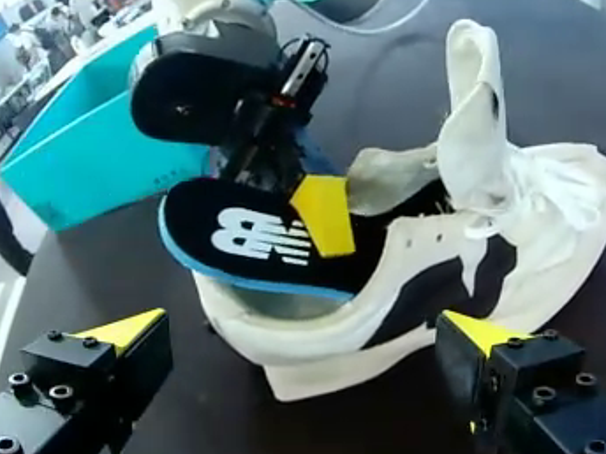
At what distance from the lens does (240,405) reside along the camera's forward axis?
9.73 inches

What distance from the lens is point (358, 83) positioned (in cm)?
45.4

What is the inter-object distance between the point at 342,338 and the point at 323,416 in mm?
86

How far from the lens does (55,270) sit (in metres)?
0.439

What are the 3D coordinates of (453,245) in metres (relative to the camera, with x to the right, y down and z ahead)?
(0.072, 0.010, 0.168)

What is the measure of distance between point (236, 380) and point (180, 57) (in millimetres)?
224

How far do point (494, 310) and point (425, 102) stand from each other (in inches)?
10.60

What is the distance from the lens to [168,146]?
0.409 meters

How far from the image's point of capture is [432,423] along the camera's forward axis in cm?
19.6

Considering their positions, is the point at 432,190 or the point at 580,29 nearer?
the point at 432,190

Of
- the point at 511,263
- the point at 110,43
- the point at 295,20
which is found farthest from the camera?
the point at 110,43

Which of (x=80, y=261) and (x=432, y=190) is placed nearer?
(x=432, y=190)

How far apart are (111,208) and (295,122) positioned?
37.2cm

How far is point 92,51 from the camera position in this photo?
6.593 ft

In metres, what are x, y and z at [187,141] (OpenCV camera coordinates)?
(-0.075, -0.054, 0.228)

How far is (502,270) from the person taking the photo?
0.183m

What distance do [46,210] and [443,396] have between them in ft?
1.807

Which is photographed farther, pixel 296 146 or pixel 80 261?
pixel 80 261

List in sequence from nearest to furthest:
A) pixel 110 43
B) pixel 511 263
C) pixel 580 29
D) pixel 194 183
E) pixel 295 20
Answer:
pixel 194 183, pixel 511 263, pixel 580 29, pixel 295 20, pixel 110 43

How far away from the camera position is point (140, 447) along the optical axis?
24.4 cm

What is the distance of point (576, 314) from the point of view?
194 millimetres

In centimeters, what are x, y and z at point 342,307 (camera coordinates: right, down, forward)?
(1.9, 3.9, 17.7)

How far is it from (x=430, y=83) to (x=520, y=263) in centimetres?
29.2
